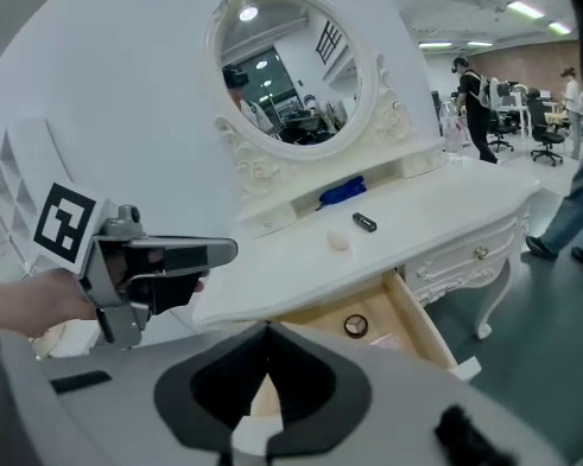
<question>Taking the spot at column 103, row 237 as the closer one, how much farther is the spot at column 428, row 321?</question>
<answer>0.147 meters.</answer>
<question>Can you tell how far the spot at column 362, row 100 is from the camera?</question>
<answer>0.521 meters.</answer>
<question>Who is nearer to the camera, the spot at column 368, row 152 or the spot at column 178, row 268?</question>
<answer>The spot at column 178, row 268.</answer>
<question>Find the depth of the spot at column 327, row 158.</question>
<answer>0.598 meters.</answer>
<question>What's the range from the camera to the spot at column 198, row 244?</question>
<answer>0.134 meters.</answer>
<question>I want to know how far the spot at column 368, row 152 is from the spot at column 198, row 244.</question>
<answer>0.652 meters.</answer>
